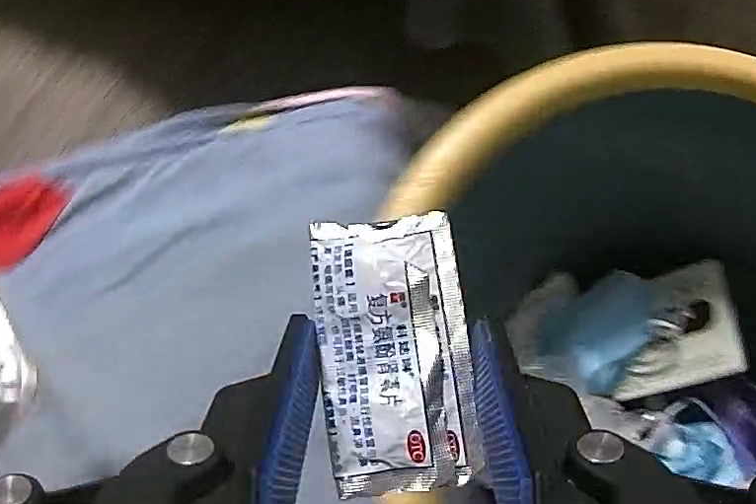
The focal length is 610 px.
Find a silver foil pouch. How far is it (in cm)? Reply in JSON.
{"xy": [384, 285], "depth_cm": 12.0}
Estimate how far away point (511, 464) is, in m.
0.079
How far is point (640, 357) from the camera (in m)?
0.347
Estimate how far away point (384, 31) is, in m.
0.672
